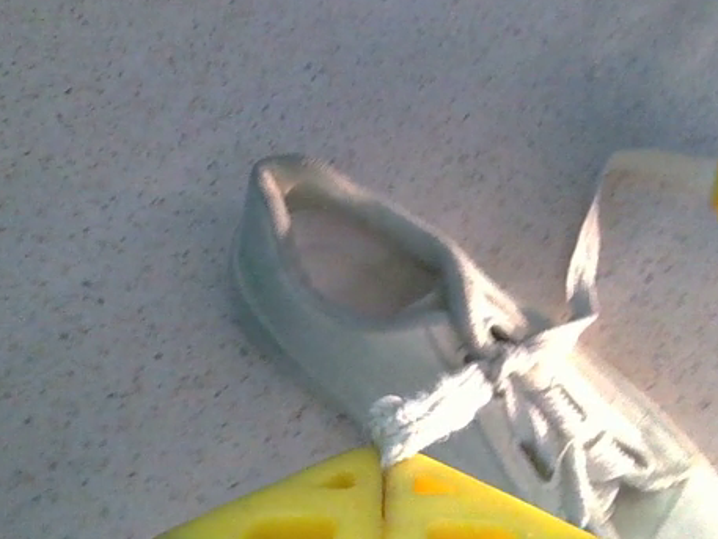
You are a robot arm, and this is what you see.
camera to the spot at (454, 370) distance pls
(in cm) 20.5 cm
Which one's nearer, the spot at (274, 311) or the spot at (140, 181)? the spot at (274, 311)
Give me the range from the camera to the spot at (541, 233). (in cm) 31.3 cm
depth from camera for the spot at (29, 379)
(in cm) 27.8 cm
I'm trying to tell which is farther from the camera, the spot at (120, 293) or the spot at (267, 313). the spot at (120, 293)
